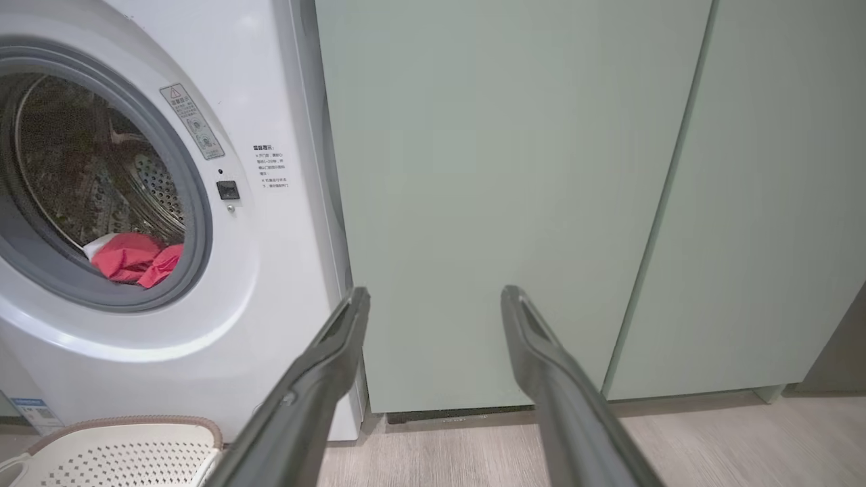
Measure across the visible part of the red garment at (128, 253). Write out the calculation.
Actual size ≈ 8.6 cm
Edge pixels: (106, 276), (147, 235)
Apparent size = √((147 - 106)² + (276 - 235)²) = 58 px
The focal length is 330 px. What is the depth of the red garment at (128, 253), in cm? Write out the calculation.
Distance = focal length × actual size / apparent size = 330 × 8.6 / 58 = 48.9 cm
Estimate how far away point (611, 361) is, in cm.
58.5
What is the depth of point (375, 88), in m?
0.362
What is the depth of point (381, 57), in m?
0.349
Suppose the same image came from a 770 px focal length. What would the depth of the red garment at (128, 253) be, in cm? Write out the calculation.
Distance = focal length × actual size / apparent size = 770 × 8.6 / 58 = 114.2 cm
